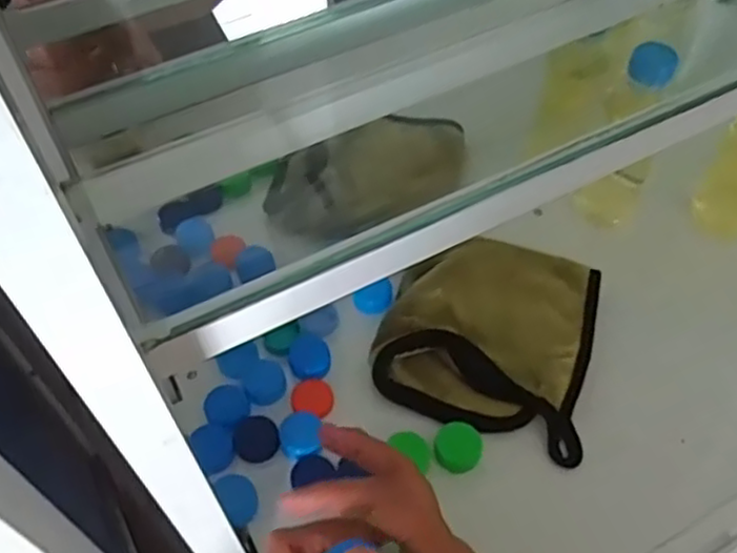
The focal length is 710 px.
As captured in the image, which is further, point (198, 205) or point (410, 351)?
point (198, 205)

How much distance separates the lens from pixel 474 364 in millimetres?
512

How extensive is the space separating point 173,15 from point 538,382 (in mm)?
645

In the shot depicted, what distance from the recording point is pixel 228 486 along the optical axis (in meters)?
0.464

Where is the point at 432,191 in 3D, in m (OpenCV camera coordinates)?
(0.056, -0.074, 0.624)

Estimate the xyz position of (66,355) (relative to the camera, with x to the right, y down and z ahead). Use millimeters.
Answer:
(-93, 25, 217)

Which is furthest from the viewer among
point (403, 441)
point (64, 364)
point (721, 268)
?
point (721, 268)

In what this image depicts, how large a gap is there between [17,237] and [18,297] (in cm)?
2.2

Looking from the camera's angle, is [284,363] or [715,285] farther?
[715,285]

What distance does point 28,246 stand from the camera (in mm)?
182

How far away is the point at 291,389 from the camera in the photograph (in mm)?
524

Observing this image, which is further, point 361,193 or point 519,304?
point 361,193

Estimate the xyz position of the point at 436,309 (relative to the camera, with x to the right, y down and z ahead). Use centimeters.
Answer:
(5.1, 2.5, 53.6)

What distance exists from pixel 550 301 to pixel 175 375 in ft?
0.960

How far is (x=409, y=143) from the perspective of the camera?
64.2cm

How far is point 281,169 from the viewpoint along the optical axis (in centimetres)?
65.1

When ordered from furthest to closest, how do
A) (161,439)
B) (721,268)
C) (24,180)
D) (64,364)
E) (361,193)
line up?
(721,268)
(361,193)
(161,439)
(64,364)
(24,180)

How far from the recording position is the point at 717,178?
57.7 centimetres

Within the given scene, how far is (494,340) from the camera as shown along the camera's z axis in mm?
531

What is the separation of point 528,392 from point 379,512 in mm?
223

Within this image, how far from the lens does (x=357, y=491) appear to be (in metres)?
0.314

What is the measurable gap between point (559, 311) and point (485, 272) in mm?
64

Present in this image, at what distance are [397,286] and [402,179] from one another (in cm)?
10.9
